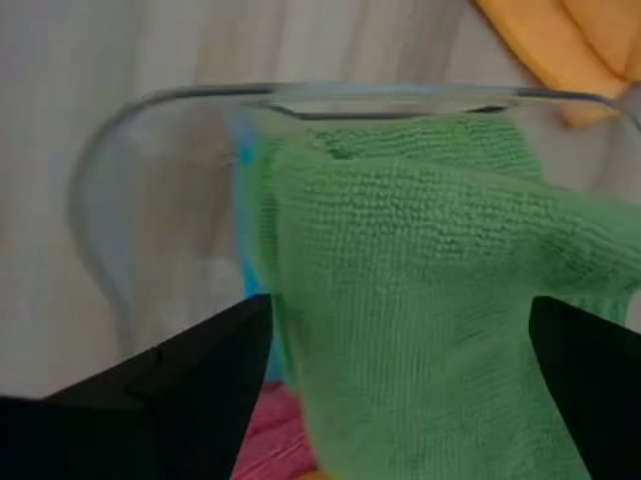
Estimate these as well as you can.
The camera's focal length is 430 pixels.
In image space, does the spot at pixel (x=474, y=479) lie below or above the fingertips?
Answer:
below
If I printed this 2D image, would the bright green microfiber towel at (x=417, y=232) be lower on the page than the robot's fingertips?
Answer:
no
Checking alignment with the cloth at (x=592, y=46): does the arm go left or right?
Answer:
right
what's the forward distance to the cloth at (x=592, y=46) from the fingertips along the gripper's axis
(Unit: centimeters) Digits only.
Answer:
14.5
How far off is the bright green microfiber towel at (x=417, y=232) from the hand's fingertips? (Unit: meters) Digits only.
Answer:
0.028
